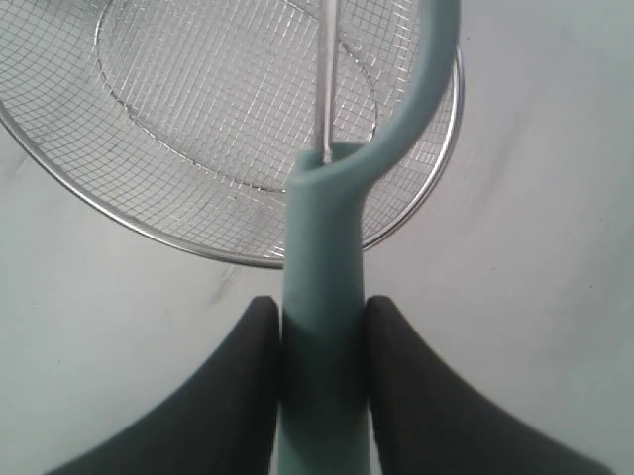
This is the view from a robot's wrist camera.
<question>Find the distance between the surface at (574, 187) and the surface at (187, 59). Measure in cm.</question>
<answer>26.9 cm</answer>
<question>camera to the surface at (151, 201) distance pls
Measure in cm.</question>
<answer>34.8 cm</answer>
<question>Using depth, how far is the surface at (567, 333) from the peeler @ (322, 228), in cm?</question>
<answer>26.9 cm</answer>
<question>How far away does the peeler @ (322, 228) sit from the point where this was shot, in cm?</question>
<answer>10.5 cm</answer>
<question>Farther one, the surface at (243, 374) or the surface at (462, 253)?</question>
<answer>the surface at (462, 253)</answer>
